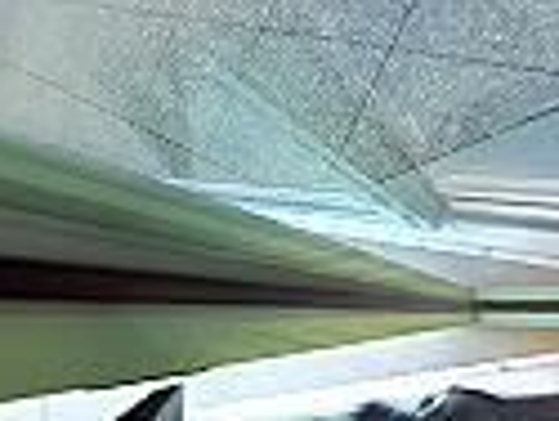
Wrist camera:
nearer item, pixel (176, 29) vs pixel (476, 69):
pixel (476, 69)
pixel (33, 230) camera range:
13.2 centimetres
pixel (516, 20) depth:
91.1 centimetres
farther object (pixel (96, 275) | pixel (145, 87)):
pixel (145, 87)
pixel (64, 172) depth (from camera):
14.6 centimetres
